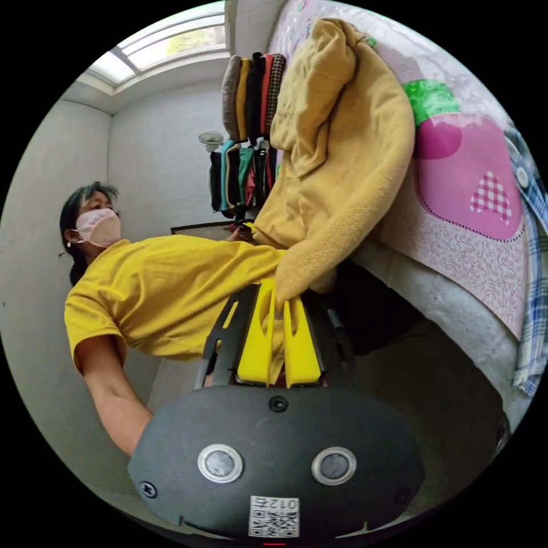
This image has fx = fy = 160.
Looking through the camera, the surface at (187, 213) is about 2.17 m away.
Measured from the camera, the surface at (251, 189) is 0.93 m away.
From the lens, the surface at (145, 208) is about 1.98 m away.
Comparing the surface at (208, 357) with the surface at (209, 218), the nearer to the camera is the surface at (208, 357).
Compared with the surface at (345, 156), the surface at (153, 161) is farther from the lens by 1.38 m.
The surface at (145, 208) and the surface at (209, 218) sit about 1.17 m from each other.
